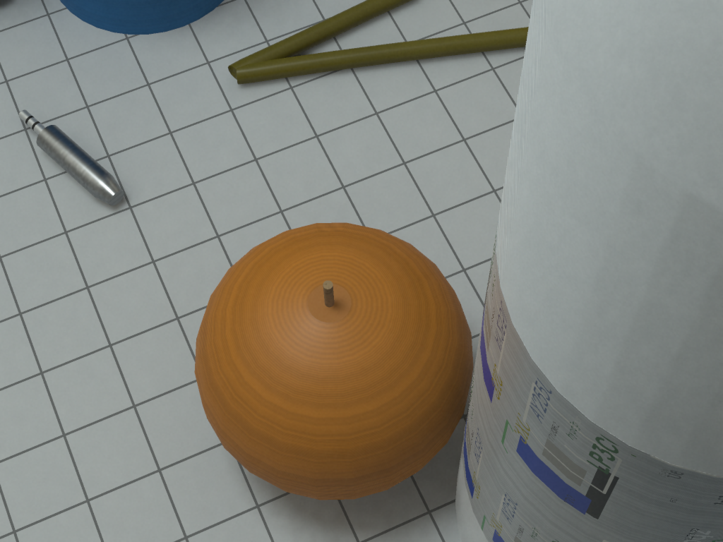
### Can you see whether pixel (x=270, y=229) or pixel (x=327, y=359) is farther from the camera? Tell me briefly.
Seen from the camera, of pixel (x=270, y=229) and pixel (x=327, y=359) the further one is pixel (x=270, y=229).

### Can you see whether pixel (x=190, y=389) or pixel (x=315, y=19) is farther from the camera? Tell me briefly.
Seen from the camera, of pixel (x=190, y=389) and pixel (x=315, y=19) the further one is pixel (x=315, y=19).

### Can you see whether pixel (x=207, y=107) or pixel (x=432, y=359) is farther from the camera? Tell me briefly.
Seen from the camera, of pixel (x=207, y=107) and pixel (x=432, y=359) the further one is pixel (x=207, y=107).

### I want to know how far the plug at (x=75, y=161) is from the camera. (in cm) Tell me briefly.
The plug at (x=75, y=161) sits 42.2 cm from the camera.

